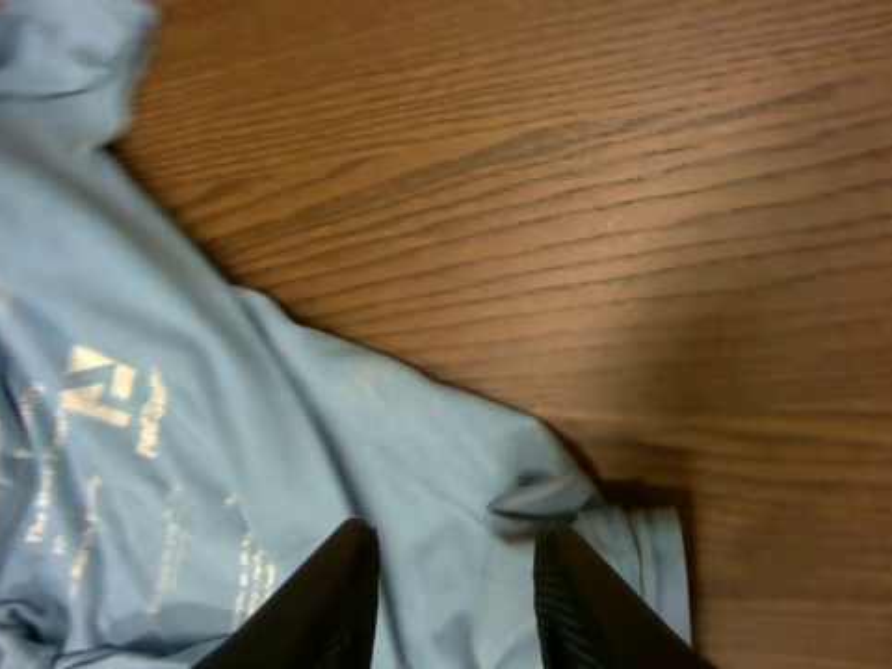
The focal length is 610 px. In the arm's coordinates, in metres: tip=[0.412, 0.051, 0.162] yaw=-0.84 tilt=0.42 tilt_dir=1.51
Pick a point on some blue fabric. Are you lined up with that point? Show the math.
Blue fabric: pixel (138, 437)
Going straight down, the gripper lands at: (576, 364)
Error right in the image ≈ -0.246 m
Error up in the image ≈ -0.059 m
Image right, in the arm's axes = (cos(yaw), sin(yaw)) = (cos(-0.84), sin(-0.84)) = (0.667, -0.745)
Image up, in the arm's axes = (-sin(yaw), cos(yaw)) = (0.745, 0.667)
Move = error right × image right + error up × image up = -0.246 × (0.667, -0.745) + (-0.059) × (0.745, 0.667) = (-0.208, 0.144) m
Target = tip + move = (0.412, 0.051) + (-0.208, 0.144) = (0.204, 0.195) m
Distance to move = √((-0.208)² + 0.144²) = 0.253 m
Lined up (within 0.02 m)? 0.253 ≥ 0.02, so no
